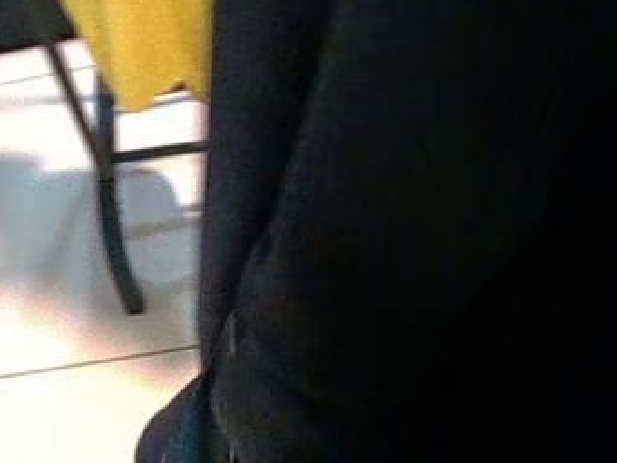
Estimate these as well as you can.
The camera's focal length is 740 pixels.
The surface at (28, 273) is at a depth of 35.8 inches.
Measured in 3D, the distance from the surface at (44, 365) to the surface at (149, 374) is 5.1 inches.
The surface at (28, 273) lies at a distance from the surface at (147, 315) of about 7.1 inches.
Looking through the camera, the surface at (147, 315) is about 33.9 inches away.
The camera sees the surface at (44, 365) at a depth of 32.8 inches.
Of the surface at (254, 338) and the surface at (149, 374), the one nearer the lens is the surface at (254, 338).
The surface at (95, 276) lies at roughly 35.3 inches from the camera.
